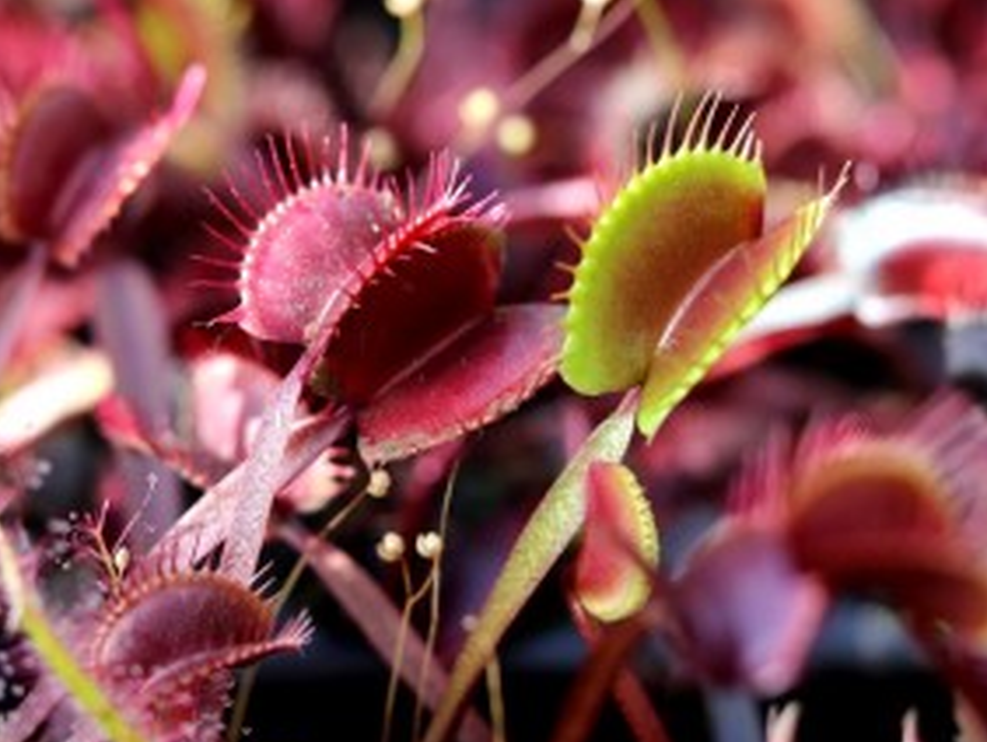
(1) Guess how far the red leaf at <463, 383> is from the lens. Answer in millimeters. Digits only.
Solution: 238
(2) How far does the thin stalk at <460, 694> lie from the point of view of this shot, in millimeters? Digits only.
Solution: 239
